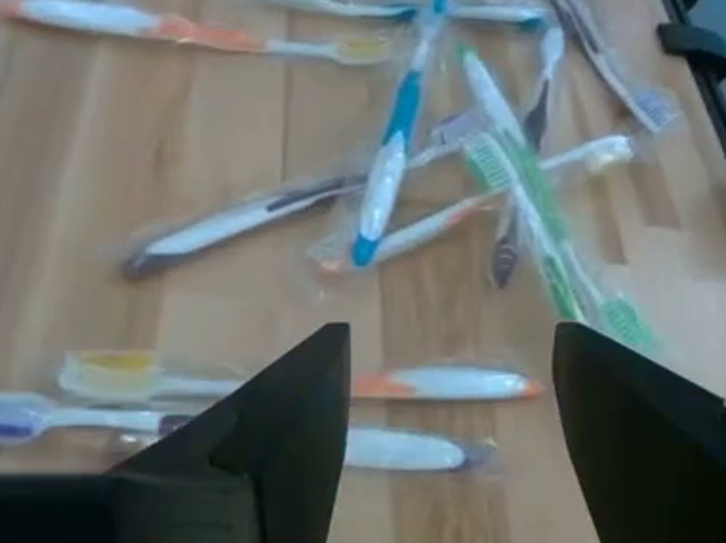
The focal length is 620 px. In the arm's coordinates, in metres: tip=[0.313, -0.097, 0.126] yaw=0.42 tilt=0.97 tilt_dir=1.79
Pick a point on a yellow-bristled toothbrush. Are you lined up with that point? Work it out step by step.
Yellow-bristled toothbrush: at (65, 14)
Spot straight below the gripper: (331, 501)
Gap right in the picture ≈ -0.140 m
Gap up in the picture ≈ 0.201 m
Picture right, in the arm's axes = (cos(yaw), sin(yaw)) = (cos(0.42), sin(0.42)) = (0.913, 0.408)
Picture up, in the arm's axes = (-sin(yaw), cos(yaw)) = (-0.408, 0.913)
Move = gap right × picture right + gap up × picture up = -0.140 × (0.913, 0.408) + 0.201 × (-0.408, 0.913) = (-0.210, 0.126) m
Goal = tip + move = (0.313, -0.097) + (-0.210, 0.126) = (0.103, 0.029) m
Length of the move = √((-0.210)² + 0.126²) = 0.245 m
Lined up (within 0.02 m)? 0.245 ≥ 0.02, so no
